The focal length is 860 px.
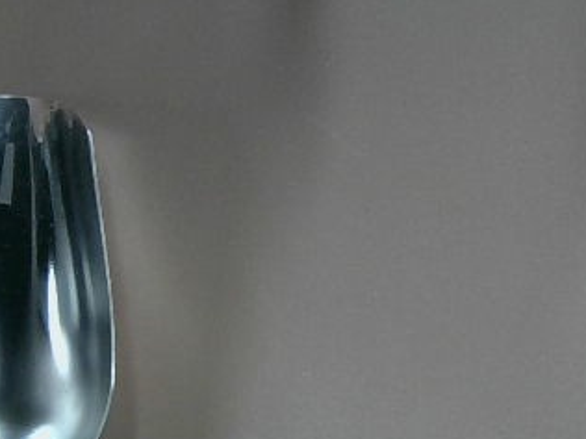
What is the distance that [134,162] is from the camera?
0.312 m

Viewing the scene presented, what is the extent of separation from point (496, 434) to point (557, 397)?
0.085 ft

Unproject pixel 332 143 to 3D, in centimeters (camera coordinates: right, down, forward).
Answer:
(1.4, -2.7, 30.6)

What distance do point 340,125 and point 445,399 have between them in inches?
4.18

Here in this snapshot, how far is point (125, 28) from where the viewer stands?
311mm

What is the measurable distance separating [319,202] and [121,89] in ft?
0.266

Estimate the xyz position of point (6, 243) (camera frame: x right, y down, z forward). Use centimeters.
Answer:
(-9.6, 0.8, 29.5)

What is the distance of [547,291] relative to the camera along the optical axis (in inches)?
11.90

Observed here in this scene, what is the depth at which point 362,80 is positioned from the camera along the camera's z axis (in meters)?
0.305

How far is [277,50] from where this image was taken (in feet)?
1.007

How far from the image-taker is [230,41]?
308 millimetres

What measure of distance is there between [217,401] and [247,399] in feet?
0.036

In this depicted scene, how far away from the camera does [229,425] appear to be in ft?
1.025

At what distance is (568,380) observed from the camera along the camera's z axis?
303 millimetres

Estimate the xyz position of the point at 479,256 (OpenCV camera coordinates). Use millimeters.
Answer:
(67, 13, 304)

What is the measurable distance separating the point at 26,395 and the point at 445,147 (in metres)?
0.166

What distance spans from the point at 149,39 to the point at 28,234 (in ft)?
0.262

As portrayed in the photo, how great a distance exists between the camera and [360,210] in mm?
306
